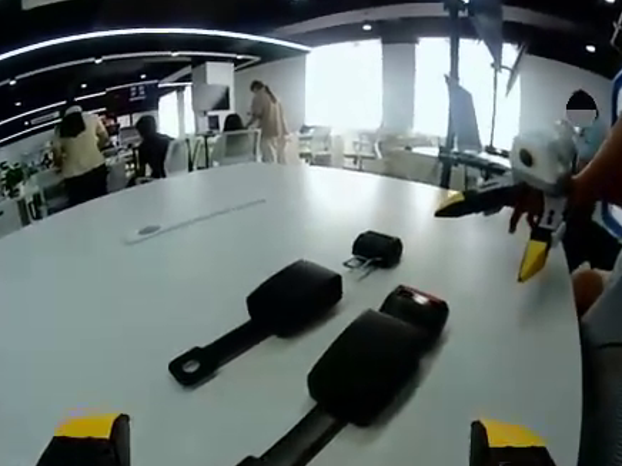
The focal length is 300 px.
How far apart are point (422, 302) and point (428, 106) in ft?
13.89

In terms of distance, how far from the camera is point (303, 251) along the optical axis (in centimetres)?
39.6

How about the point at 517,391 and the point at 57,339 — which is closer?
the point at 517,391

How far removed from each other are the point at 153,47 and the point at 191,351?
5.77 meters

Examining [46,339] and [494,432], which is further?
[46,339]

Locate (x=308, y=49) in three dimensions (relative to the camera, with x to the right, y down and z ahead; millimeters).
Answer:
(6, -3226, 4561)

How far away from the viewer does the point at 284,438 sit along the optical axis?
0.474 feet

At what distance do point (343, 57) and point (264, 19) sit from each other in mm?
1399

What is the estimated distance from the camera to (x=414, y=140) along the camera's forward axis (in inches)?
137.93

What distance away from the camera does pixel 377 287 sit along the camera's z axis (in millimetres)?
314

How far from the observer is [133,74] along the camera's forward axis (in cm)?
484.4

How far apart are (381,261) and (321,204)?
280 mm

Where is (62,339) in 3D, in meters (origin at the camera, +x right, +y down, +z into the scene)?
(-0.239, 0.093, 0.203)

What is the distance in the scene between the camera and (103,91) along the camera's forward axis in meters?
4.61

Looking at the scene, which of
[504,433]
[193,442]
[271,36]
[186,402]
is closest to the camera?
[504,433]

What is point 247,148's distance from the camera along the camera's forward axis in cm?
306.2

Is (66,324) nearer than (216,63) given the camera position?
Yes

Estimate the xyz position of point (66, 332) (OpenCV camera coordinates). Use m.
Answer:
(-0.241, 0.089, 0.213)

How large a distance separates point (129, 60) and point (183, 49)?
1.04m

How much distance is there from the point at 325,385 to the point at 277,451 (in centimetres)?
4.8

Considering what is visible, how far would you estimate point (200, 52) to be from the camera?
461.7 centimetres

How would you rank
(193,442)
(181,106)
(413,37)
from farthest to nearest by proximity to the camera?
(181,106) > (413,37) > (193,442)

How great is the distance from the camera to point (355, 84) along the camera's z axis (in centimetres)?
430.1
